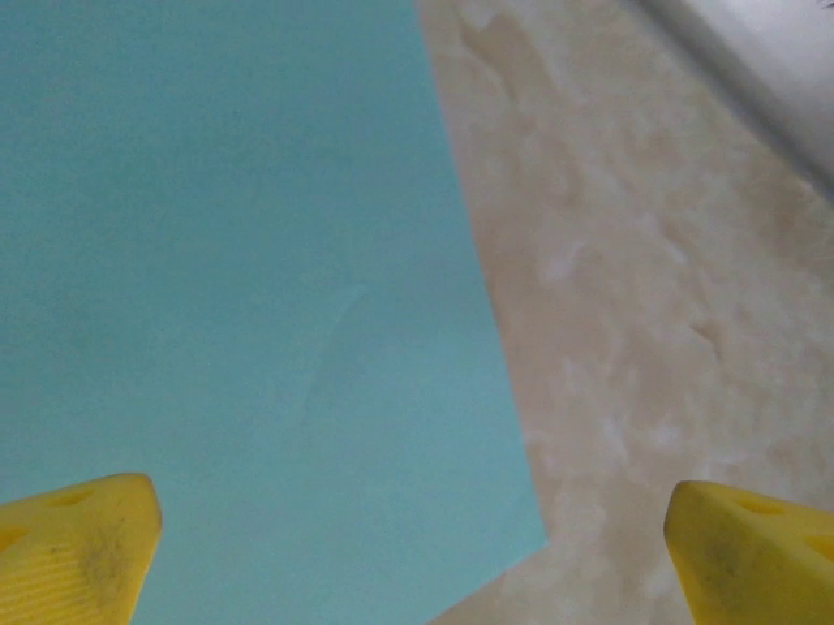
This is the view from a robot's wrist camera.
Q: After going 3 cm forward, am I still short of the sheet located at (236, 285)? (Y/N)
A: Y
Q: Lining up with the sheet located at (236, 285) — what's the left/right and up/down move for the gripper? Report lengths in cm. No need to be exact.
A: 5 cm left; 2 cm up
